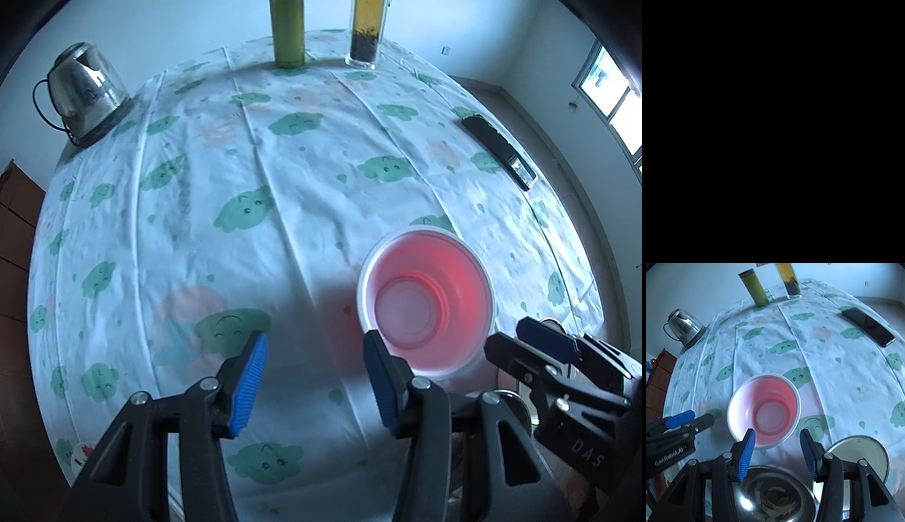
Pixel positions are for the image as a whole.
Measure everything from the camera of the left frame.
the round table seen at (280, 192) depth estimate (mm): 241
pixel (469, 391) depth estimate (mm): 181
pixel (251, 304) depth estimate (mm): 206
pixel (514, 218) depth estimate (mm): 242
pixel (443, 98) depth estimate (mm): 320
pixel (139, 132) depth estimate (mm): 290
